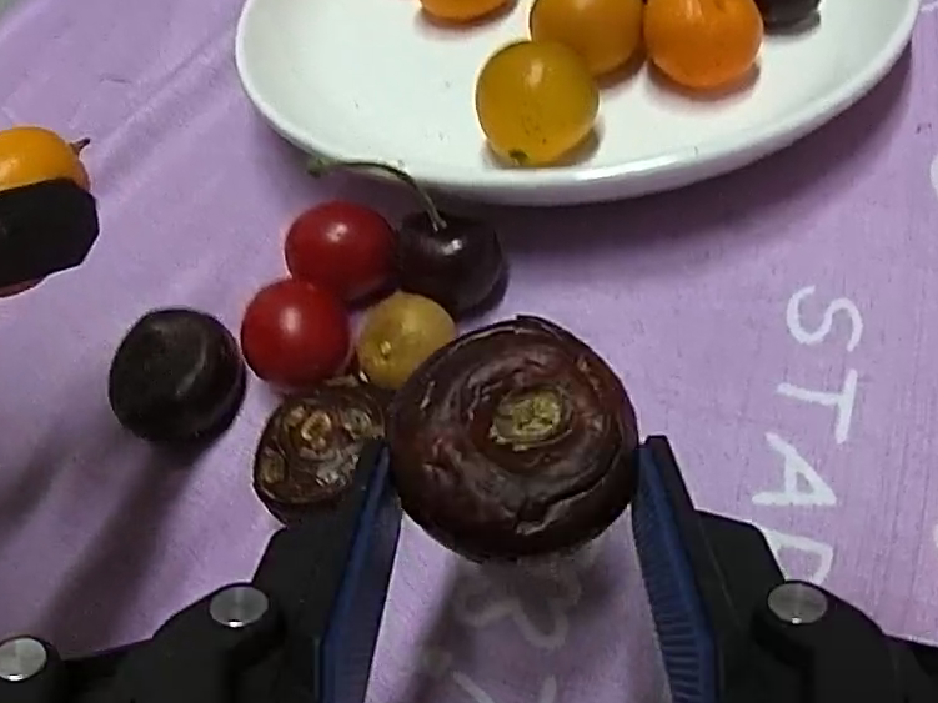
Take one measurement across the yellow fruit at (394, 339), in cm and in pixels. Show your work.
Actual span ~ 2.6 cm
Endpoints: (359, 373), (435, 301)
Apparent span = sqrt((435 - 359)**2 + (373 - 301)**2) = 105 px
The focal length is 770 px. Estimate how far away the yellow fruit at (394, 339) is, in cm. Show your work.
Distance = focal length * actual span / apparent span = 770 * 2.6 / 105 = 19.1 cm
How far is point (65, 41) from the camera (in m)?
0.39
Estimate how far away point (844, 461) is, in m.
0.16
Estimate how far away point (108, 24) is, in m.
0.39
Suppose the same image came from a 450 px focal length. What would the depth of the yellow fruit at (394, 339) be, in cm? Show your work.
Distance = focal length * actual span / apparent span = 450 * 2.6 / 105 = 11.1 cm
